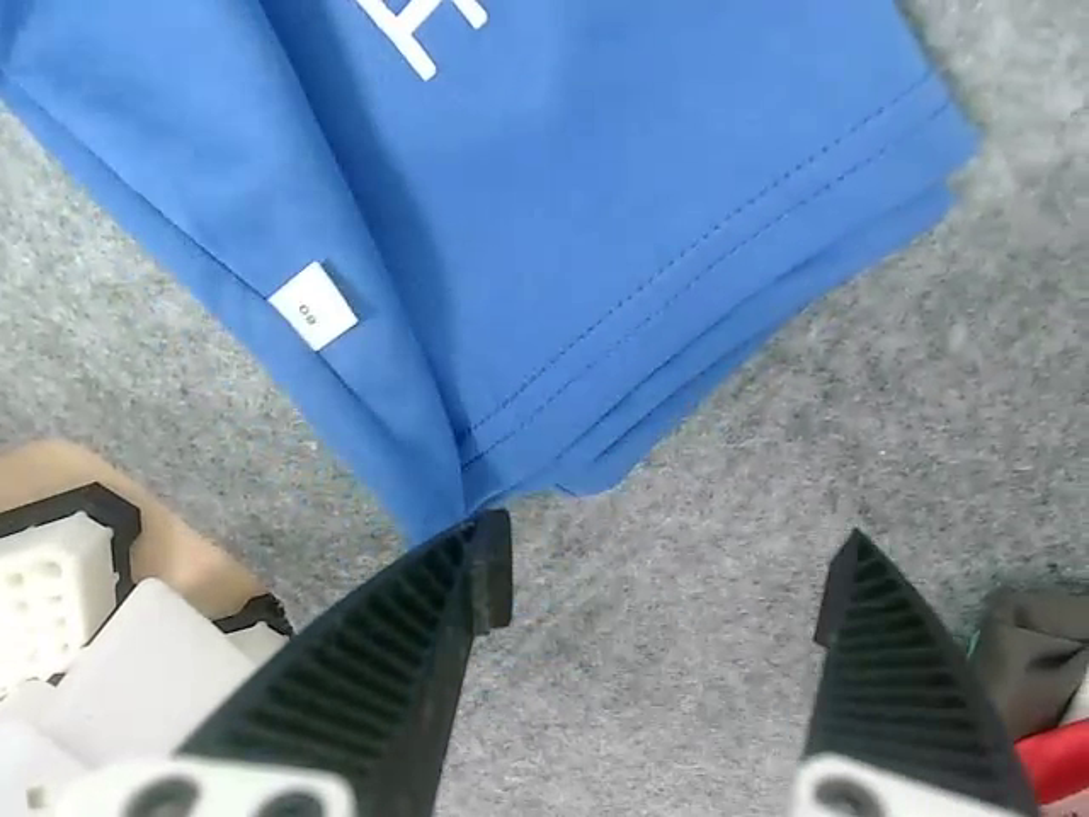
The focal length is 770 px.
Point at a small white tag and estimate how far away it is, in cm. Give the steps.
Pixel: (315, 307)
Edge pixels: (291, 277), (338, 338)
Span in the image = sqrt((338 - 291)**2 + (338 - 277)**2) = 77 px
True span ~ 1.7 cm
Depth = focal length * true span / span in the image = 770 * 1.7 / 77 = 17.0 cm
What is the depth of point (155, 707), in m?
0.16
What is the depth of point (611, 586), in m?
0.21
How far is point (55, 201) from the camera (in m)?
0.17
